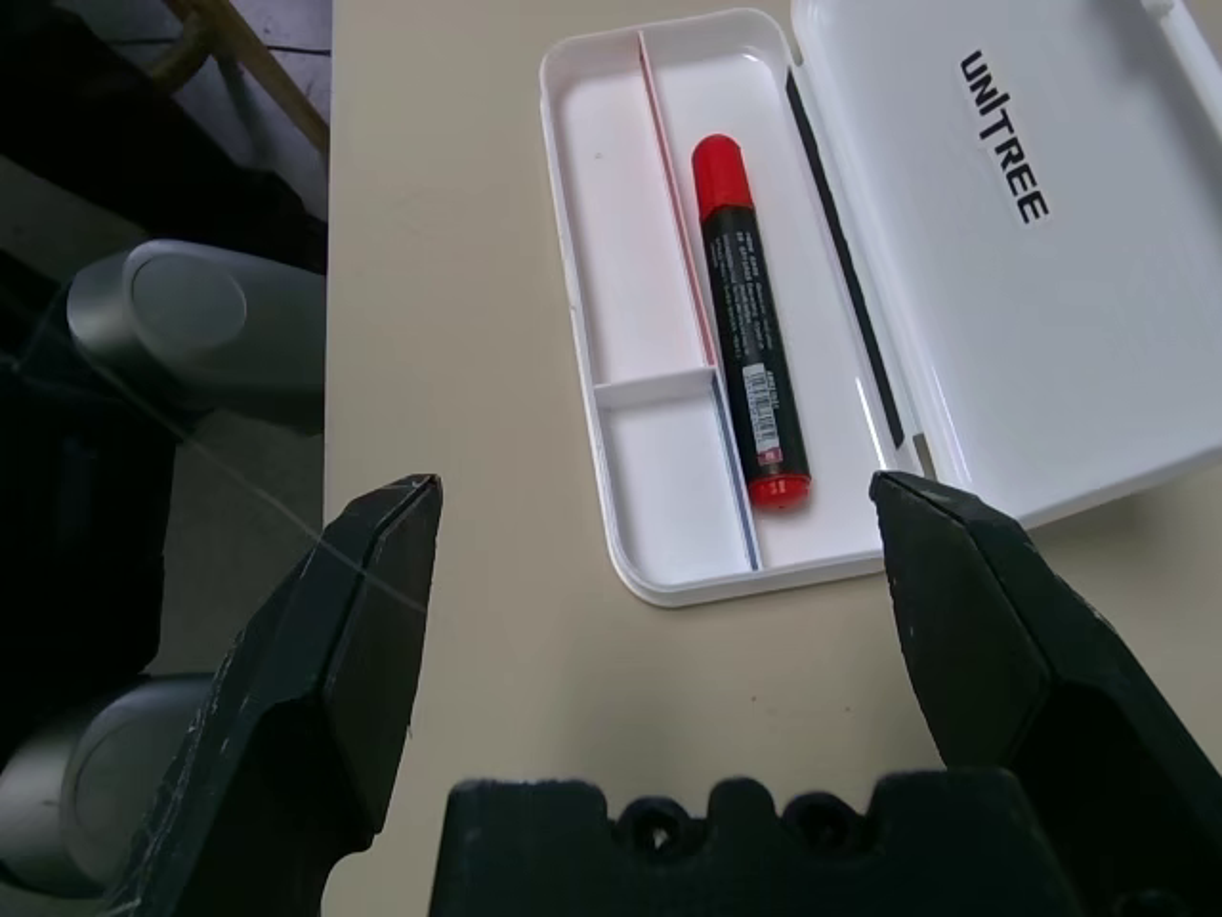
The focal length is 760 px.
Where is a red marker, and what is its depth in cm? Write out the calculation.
Location: (751, 316)
Endpoints: (716, 331), (775, 318)
Apparent size = sqrt((775 - 716)**2 + (331 - 318)**2) = 60 px
True size ~ 1.8 cm
Depth = focal length * true size / apparent size = 760 * 1.8 / 60 = 22.8 cm
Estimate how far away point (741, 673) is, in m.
0.203
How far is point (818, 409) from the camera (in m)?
0.219
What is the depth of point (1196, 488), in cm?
21.0
